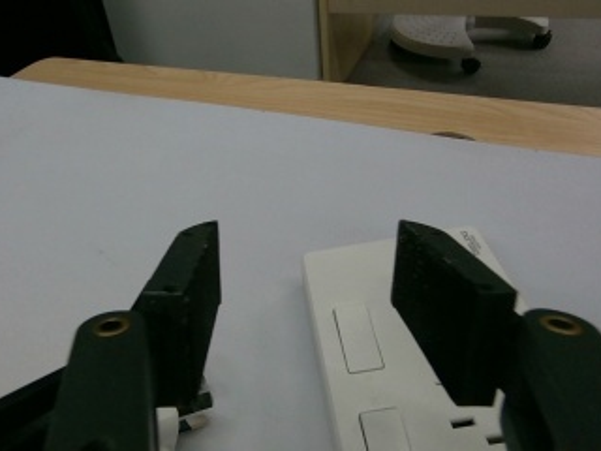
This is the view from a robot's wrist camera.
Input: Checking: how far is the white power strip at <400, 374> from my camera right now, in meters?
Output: 0.153 m.
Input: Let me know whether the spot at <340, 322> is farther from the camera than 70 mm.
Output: yes
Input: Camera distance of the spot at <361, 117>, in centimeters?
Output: It's 35.9 cm away.
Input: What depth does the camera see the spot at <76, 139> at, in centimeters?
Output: Depth: 33.9 cm.
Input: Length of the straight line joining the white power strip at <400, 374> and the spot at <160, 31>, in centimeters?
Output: About 164.9 cm apart.
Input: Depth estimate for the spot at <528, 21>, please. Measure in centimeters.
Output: Looks like 168.5 cm.
